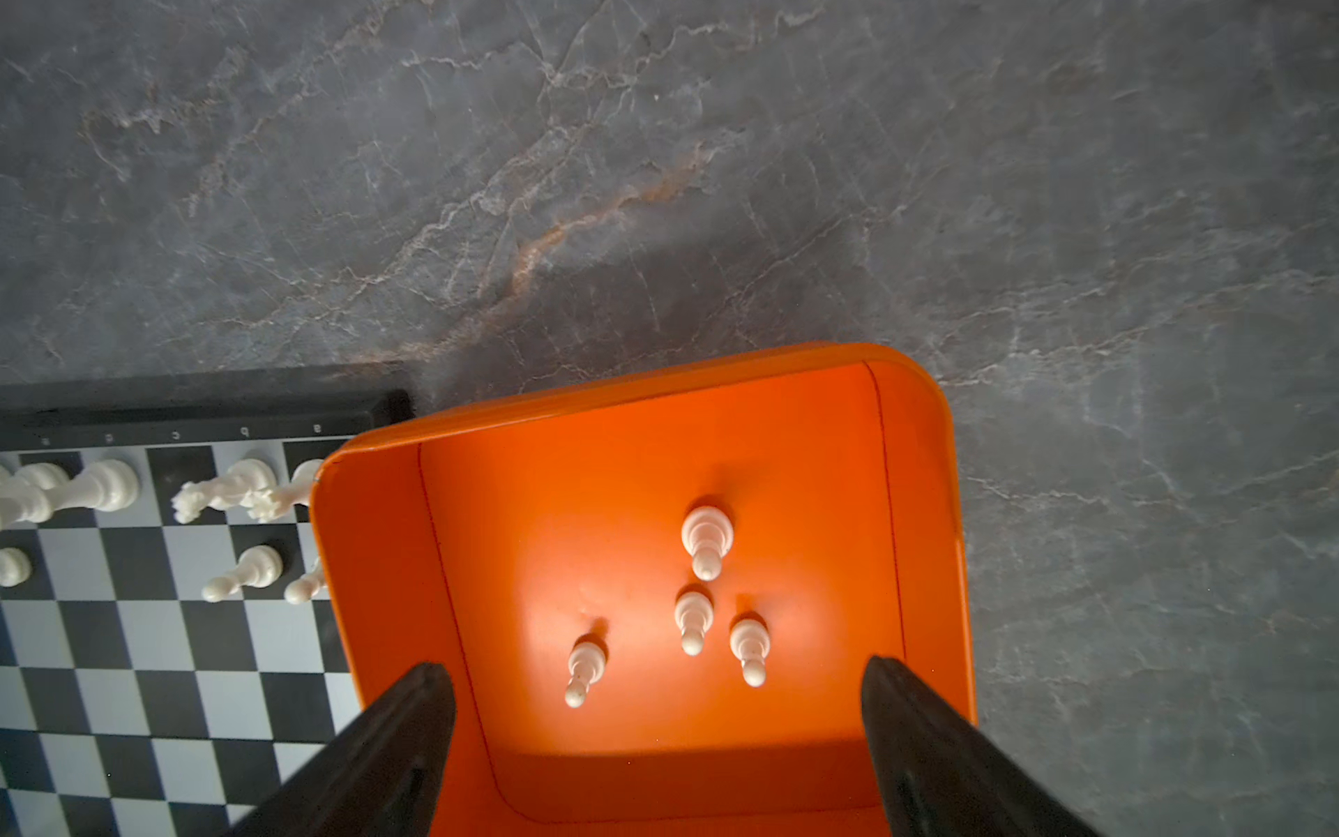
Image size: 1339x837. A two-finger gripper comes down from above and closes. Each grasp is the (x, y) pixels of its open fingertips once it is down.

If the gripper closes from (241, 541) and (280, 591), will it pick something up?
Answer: Yes

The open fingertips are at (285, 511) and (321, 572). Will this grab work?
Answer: No

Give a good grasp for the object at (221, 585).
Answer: [[241, 540], [278, 598]]

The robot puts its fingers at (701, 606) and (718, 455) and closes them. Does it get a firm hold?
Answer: Yes

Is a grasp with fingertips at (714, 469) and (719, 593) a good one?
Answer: Yes

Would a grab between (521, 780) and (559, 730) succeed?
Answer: No

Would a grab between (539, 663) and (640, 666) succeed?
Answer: Yes

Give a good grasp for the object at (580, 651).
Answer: [[588, 624], [590, 698]]

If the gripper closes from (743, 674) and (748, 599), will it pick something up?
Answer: Yes

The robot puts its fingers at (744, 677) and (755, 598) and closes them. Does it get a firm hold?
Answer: Yes

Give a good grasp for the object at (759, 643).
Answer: [[742, 700], [759, 573]]

